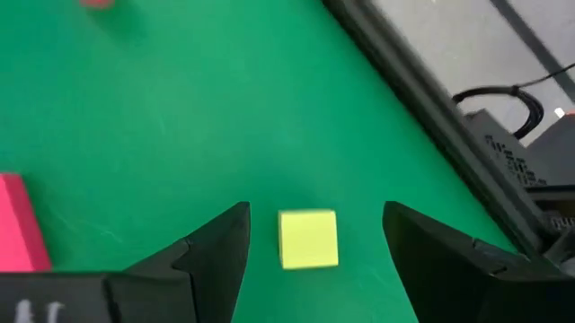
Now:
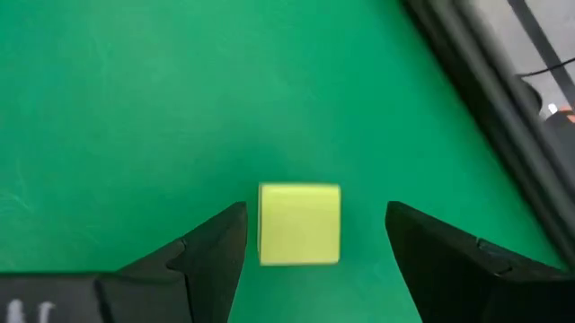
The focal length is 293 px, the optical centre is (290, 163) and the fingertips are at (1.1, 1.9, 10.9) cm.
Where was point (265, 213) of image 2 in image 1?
[284, 230]
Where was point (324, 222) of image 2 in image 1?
[325, 235]
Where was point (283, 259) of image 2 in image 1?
[298, 264]
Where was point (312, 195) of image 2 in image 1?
[316, 216]
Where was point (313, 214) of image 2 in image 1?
[317, 230]
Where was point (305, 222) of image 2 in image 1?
[312, 235]
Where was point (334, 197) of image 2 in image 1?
[332, 218]
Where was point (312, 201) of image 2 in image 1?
[316, 221]
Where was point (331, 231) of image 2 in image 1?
[330, 241]
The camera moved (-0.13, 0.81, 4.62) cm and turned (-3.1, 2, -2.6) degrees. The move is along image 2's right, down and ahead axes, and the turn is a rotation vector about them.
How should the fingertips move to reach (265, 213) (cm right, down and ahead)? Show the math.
Match in image 1: (284, 230)
Lens distortion: small
Without the rotation = (284, 230) rotated by (3.1, -2, 2.6) degrees = (271, 213)
Parallax in x = 271 - 265 = 6 px, too small to triangulate
Depth ≈ 10.6 cm
Right of the camera = (x - centre x) · depth / focal length = (265 - 290) · 10.6 / 293 = -0.9 cm
Down from the camera = (y - centre y) · depth / focal length = (213 - 163) · 10.6 / 293 = 1.8 cm
From the fingertips = (right, down, depth) - fingertips = (-0.9, 1.8, 10.6) - (1.1, 1.9, 10.9) = (-2.0, -0.1, -0.3) cm
Between the fingers? yes
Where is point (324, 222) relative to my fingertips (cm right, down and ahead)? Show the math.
Match in image 1: (325, 235)
Lens distortion: small
Without the rotation = (325, 235) rotated by (3.1, -2, 2.6) degrees = (311, 219)
Parallax in x = 311 - 324 = -13 px
Pixels from centre = 311 - 290 = 21 px
Depth = (focal length · move right - pixels from centre · move ahead) / parallax = (293 · (-0.13) - 21 · 4.62) / (-13) = (-38.09 - 97.02) / (-13) = -135.11 / (-13) = 10.4 cm
Right of the camera = (x - centre x) · depth / focal length = (324 - 290) · 10.4 / 293 = 1.2 cm
Down from the camera = (y - centre y) · depth / focal length = (222 - 163) · 10.4 / 293 = 2.1 cm
From the fingertips = (right, down, depth) - fingertips = (1.2, 2.1, 10.4) - (1.1, 1.9, 10.9) = (0.1, 0.2, -0.5) cm
Between the fingers? yes
